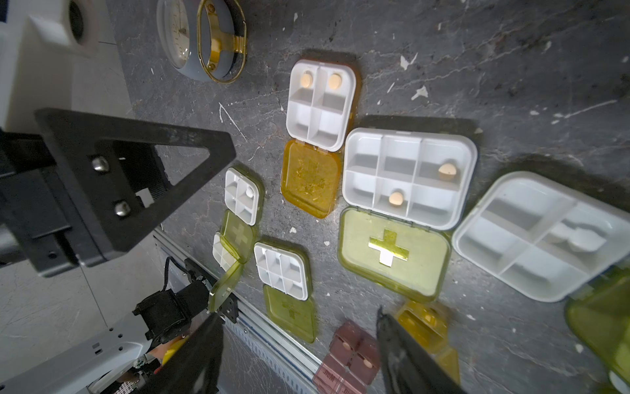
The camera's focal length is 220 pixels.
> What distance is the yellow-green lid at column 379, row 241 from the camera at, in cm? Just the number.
22.3
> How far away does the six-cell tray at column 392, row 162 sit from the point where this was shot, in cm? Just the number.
17.9
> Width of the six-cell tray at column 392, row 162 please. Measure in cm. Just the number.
6.6
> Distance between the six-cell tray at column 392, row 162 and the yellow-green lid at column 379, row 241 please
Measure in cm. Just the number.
8.2
